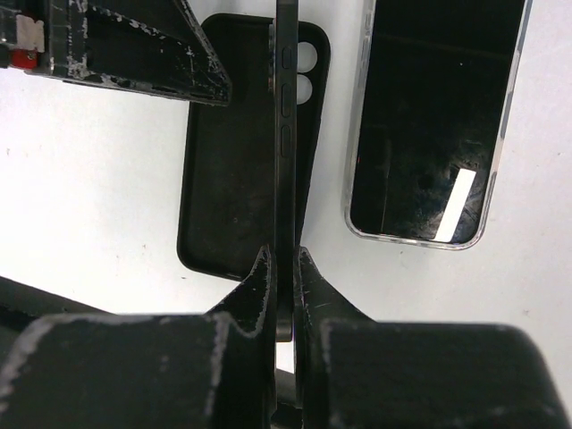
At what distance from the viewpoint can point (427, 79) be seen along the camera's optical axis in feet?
0.590

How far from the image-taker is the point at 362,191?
19.6cm

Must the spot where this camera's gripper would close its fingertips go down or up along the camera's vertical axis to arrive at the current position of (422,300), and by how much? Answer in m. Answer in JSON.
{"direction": "down", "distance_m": 0.034}

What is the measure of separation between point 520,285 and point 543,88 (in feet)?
0.354

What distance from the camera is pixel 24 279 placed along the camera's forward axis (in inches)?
10.27

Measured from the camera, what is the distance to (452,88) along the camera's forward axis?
0.179 meters

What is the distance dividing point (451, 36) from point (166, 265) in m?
0.216

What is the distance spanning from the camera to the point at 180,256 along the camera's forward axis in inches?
9.10

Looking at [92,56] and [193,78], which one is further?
[193,78]

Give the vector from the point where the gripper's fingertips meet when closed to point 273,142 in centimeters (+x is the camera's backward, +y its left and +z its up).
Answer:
(-5.6, 0.9, 6.0)

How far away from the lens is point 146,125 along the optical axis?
22.2cm

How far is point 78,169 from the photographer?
237mm

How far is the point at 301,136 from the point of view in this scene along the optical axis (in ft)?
0.668

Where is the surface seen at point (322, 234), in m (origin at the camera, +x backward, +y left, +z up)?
(-0.214, -0.020, -0.011)

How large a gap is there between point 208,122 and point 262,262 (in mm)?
120

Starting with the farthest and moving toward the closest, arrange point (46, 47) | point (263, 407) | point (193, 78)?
point (193, 78) → point (46, 47) → point (263, 407)

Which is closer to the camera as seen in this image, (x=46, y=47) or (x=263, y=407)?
(x=263, y=407)

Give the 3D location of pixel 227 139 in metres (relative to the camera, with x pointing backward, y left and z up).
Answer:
(-0.210, 0.037, 0.046)

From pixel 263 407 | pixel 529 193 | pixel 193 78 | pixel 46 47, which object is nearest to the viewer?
pixel 263 407

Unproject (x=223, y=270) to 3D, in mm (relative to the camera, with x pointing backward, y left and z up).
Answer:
(-227, 43, -35)

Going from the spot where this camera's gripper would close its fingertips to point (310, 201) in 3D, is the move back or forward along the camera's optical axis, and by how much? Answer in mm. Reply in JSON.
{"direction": "forward", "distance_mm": 62}

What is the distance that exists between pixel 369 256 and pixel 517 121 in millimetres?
109

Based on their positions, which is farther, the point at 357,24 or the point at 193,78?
the point at 357,24

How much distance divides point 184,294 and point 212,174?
86 millimetres

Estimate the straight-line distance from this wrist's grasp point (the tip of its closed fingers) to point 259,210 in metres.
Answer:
0.070

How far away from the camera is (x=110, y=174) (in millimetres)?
233

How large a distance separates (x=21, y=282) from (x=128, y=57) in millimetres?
218
